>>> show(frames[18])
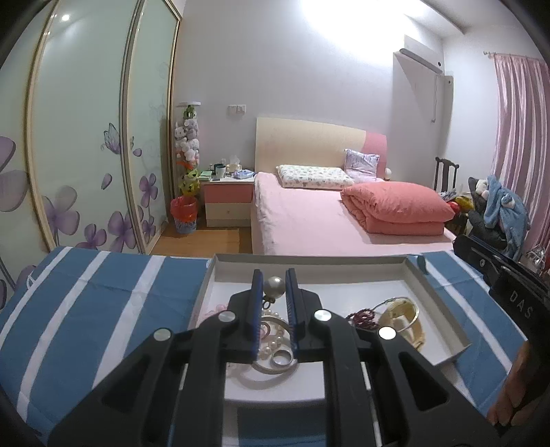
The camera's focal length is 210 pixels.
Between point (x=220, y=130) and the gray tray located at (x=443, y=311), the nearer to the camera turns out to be the gray tray located at (x=443, y=311).
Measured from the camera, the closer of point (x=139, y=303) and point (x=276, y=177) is point (x=139, y=303).
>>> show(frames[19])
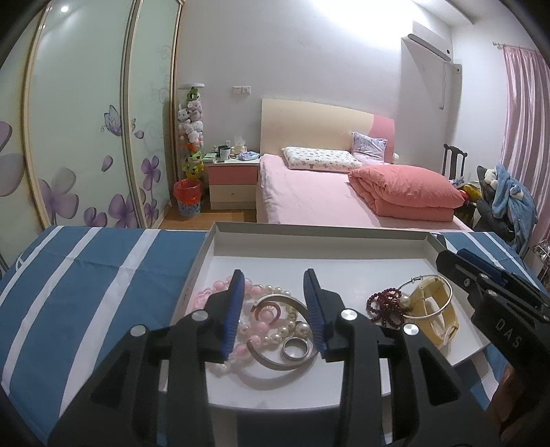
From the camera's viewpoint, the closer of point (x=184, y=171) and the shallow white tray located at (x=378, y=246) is the shallow white tray located at (x=378, y=246).
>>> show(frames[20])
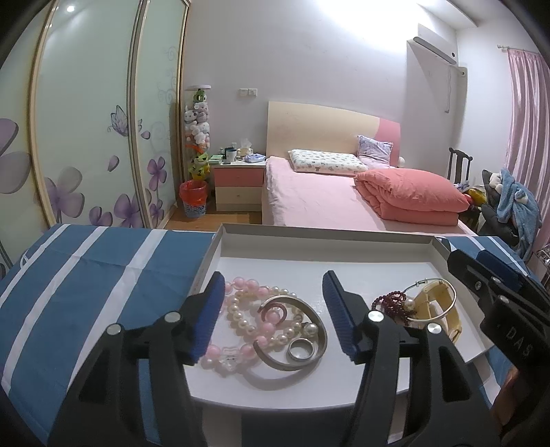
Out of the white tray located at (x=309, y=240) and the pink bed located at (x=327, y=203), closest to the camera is the white tray.
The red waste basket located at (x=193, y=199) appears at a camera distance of one hundred seventy-three centimetres.
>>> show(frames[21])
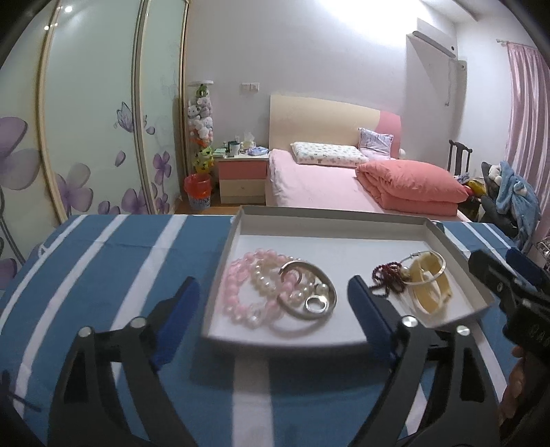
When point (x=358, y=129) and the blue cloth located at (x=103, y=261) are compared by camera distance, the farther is point (x=358, y=129).
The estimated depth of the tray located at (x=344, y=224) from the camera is thirty-one centimetres.
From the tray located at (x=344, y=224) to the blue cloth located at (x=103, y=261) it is thirty-seven centimetres.
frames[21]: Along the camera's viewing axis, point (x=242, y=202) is one hundred ninety-nine centimetres out.
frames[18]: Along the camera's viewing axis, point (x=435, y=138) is two hundred fourteen centimetres out.
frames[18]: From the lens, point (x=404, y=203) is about one hundred six centimetres away.
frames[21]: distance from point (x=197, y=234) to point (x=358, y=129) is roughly two hundred fifteen centimetres
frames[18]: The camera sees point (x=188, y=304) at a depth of twenty-five centimetres.
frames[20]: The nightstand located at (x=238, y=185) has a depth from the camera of one hundred eighty-four centimetres.
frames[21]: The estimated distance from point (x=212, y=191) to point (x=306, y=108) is one hundred twenty-five centimetres.
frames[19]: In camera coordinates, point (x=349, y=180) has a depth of one hundred fifty-five centimetres.
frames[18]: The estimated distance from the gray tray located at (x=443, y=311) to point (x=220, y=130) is two hundred fifteen centimetres.
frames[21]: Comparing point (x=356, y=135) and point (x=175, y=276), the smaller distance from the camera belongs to point (x=175, y=276).
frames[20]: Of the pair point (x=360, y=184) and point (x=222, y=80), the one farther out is point (x=222, y=80).
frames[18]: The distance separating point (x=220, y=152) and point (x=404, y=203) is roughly one hundred seventy-two centimetres.
